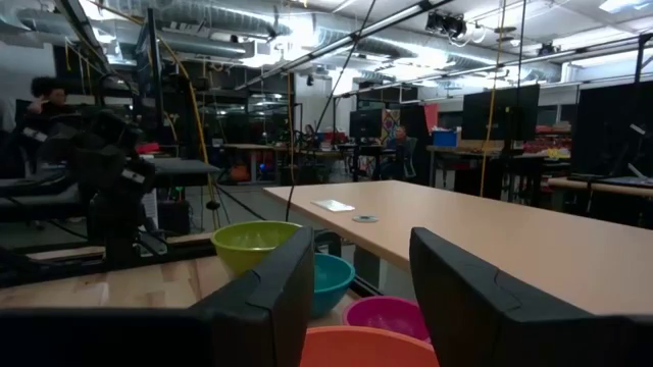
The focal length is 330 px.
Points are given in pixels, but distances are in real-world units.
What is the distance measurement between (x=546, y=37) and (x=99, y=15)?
256.83 inches

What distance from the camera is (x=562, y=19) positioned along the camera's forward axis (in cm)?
466.6

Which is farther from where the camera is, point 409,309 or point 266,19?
point 266,19

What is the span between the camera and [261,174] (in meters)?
6.05

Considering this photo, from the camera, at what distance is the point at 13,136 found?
0.47 meters

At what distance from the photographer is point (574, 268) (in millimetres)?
606

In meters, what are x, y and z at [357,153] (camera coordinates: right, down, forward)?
(0.417, -0.472, 4.850)

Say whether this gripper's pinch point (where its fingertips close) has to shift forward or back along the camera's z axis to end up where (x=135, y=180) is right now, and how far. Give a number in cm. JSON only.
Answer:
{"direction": "forward", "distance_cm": 41.4}

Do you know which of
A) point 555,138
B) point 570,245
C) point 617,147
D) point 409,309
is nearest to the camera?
point 409,309

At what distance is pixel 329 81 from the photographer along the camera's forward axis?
240.50 inches

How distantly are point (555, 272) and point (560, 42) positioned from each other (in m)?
6.40

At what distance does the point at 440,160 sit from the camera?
4.13m

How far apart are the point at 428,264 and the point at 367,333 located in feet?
0.83

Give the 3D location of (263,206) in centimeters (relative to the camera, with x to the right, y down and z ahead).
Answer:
(-90.7, 28.9, 458.3)

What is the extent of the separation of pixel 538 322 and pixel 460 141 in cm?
384.4

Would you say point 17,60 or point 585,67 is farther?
point 585,67

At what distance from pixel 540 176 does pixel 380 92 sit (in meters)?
3.57

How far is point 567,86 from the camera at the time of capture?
530.5cm

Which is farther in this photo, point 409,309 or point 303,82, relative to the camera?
point 303,82

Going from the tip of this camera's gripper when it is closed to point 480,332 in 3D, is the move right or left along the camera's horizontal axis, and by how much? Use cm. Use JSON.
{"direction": "right", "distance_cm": 2.0}

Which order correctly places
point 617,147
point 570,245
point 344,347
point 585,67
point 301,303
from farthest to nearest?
point 585,67 > point 617,147 > point 570,245 > point 344,347 > point 301,303

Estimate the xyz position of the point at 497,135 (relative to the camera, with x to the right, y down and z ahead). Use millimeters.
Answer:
(1376, -414, 2684)

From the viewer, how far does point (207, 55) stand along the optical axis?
5.42 m

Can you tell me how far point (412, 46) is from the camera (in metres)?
5.44

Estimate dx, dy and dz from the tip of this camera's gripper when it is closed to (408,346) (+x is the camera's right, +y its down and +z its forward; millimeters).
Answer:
(63, 129, 193)

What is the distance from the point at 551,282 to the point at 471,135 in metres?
2.67

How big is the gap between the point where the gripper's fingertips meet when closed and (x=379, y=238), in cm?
68.6
